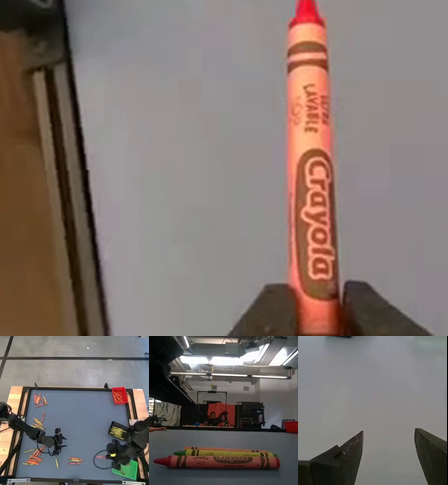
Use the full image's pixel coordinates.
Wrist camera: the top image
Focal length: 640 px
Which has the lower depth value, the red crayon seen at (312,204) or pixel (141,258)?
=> It looks like the red crayon seen at (312,204) is nearer.
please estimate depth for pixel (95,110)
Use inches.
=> It's 12.2 in away.
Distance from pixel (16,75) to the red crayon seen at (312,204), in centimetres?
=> About 26.4 cm, straight-line.
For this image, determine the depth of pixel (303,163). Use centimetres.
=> It's roughly 11.3 cm from the lens.
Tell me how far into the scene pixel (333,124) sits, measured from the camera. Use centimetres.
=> Pixel (333,124) sits about 25.8 cm away.
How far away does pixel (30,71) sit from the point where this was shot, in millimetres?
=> Looks like 326 mm.
